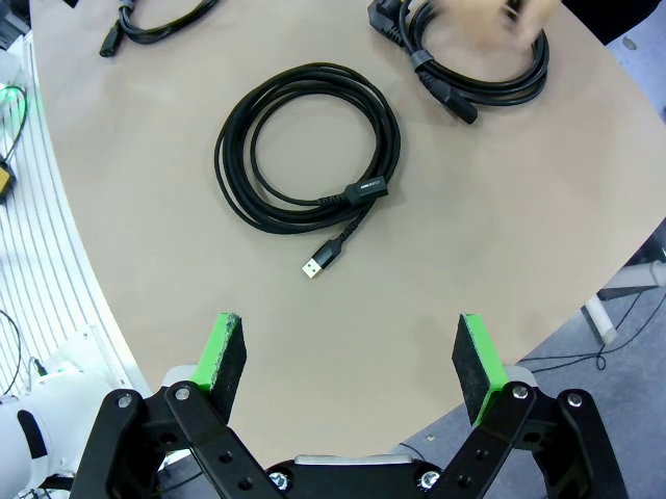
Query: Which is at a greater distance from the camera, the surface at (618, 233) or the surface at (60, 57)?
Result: The surface at (60, 57).
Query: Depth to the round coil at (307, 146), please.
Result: 32.0 centimeters.
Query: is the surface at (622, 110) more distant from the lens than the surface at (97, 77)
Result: No.
